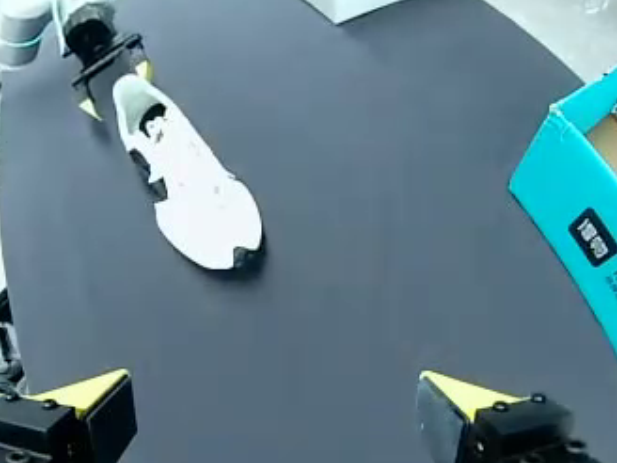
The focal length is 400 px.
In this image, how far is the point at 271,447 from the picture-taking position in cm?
36.7

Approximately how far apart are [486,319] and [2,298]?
1045 millimetres

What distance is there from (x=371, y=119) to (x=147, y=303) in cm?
37.9

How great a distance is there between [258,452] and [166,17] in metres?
0.786

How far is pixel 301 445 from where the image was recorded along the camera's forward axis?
366 mm

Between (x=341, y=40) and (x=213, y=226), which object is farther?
(x=341, y=40)

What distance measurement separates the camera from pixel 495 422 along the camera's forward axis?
0.235ft

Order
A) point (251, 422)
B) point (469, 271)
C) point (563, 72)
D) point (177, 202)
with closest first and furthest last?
point (251, 422)
point (469, 271)
point (177, 202)
point (563, 72)

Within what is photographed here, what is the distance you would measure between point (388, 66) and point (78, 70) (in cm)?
60.7

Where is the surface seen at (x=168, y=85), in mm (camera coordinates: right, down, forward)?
(-230, -245, 597)

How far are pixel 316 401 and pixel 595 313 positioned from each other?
34.9cm

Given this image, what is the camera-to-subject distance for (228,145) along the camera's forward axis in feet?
1.733

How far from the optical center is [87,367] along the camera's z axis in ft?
1.364

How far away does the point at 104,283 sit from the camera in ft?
1.515

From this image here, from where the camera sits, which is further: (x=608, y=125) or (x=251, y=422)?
(x=608, y=125)

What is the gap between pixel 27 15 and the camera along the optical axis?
476 millimetres

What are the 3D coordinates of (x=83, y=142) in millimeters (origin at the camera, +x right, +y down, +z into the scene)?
(-371, -151, 569)

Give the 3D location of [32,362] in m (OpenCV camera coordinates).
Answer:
(-0.373, 0.180, 0.422)

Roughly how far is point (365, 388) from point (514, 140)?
15.06 inches

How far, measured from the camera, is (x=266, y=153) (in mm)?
516

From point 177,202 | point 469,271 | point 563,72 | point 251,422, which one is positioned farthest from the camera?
point 563,72

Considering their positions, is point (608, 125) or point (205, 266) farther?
point (608, 125)

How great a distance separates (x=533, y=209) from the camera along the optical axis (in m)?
0.429
